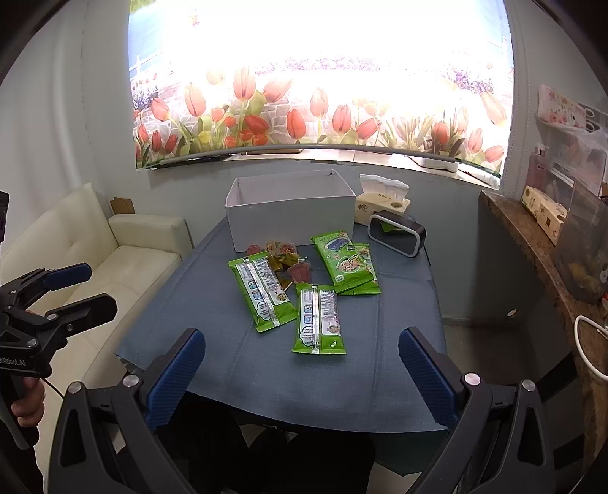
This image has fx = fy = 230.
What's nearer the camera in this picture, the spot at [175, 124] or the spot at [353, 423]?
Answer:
the spot at [353, 423]
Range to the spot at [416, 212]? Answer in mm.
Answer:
roughly 725 mm
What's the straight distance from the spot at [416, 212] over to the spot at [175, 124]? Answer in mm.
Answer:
roughly 936 mm
